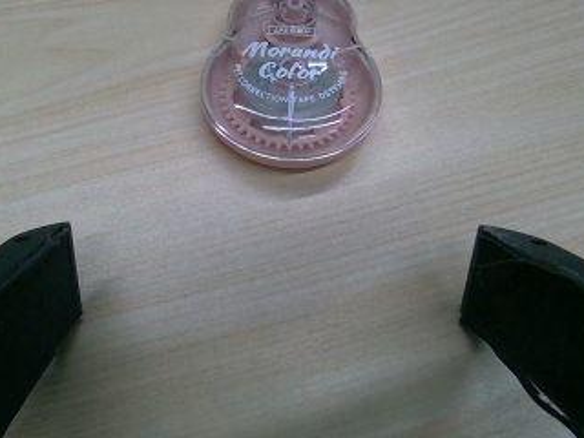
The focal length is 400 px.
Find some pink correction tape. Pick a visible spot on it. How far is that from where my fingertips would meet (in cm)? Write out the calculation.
Where the fingertips would meet: at (269, 245), depth ≈ 11.4 cm
Pink correction tape: at (291, 86), depth ≈ 10.7 cm
Forward = object depth − fingertip depth = 10.7 − 11.4 = -0.7 cm
Right of the fingertips ≈ 0.5 cm
Down from the fingertips ≈ -4.3 cm
Distance = √(forward² + right² + down²) = √((-0.7)² + 0.5² + (-4.3)²) = 4.4 cm
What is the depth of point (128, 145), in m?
0.119
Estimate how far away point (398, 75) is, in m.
0.131
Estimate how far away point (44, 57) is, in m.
0.136
